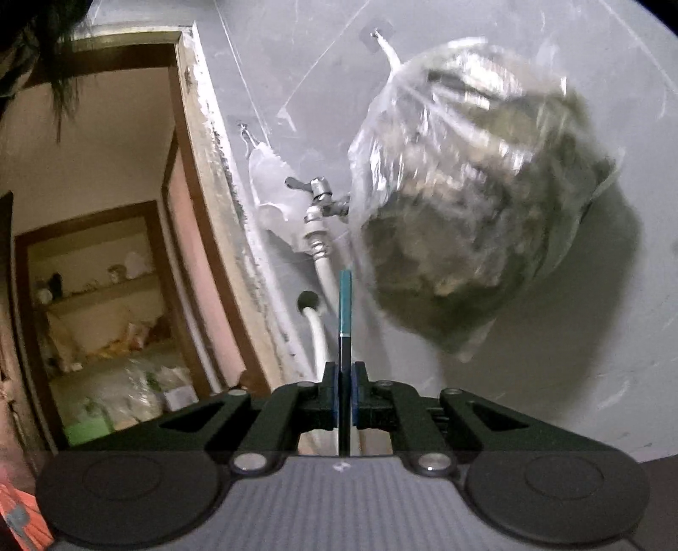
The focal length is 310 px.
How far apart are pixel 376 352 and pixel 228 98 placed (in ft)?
2.094

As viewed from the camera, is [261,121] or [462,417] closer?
[462,417]

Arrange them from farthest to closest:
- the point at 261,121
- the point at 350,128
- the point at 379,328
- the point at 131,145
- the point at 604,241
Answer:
the point at 131,145 > the point at 261,121 > the point at 379,328 > the point at 350,128 > the point at 604,241

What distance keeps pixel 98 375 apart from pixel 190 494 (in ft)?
5.971

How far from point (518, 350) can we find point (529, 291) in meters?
0.077

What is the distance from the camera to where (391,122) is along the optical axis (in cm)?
24.3

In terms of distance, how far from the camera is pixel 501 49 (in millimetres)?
179

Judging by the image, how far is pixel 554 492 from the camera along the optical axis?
0.038 meters

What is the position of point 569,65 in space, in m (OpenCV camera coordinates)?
(0.237, -0.235, 0.199)

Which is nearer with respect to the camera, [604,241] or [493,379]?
[604,241]

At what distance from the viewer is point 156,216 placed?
1602mm

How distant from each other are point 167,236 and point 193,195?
1.182 meters

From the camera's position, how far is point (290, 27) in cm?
47.5

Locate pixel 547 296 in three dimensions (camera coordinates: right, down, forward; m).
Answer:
(0.228, 0.008, 0.299)

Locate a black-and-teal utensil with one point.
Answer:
(345,310)

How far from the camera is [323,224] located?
414mm

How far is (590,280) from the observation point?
0.255m

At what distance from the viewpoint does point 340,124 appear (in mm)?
466
